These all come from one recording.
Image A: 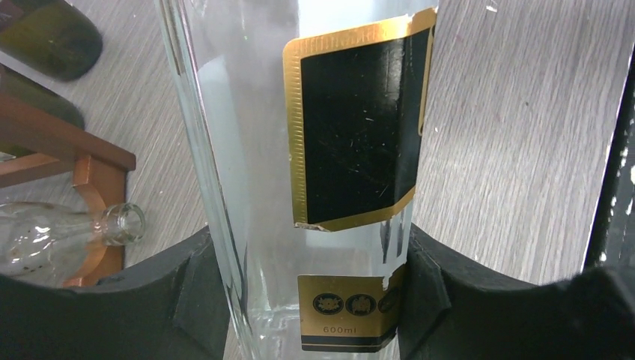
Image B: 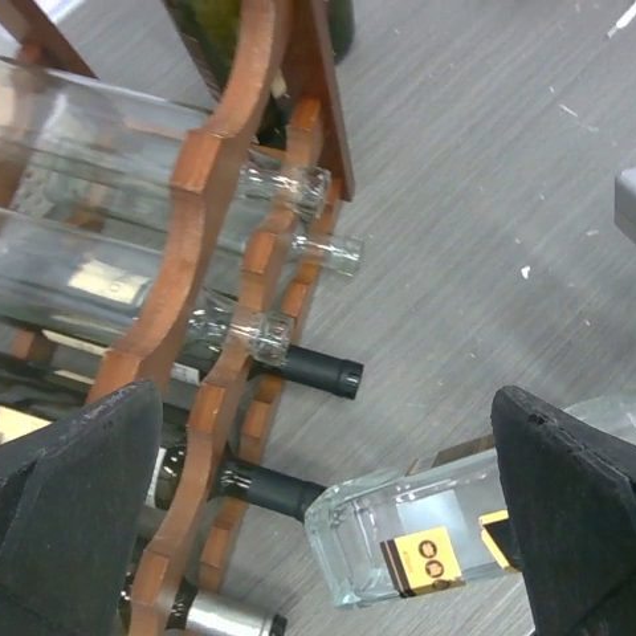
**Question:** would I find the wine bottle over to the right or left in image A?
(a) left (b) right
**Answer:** (a) left

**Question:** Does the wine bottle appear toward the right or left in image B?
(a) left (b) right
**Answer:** (a) left

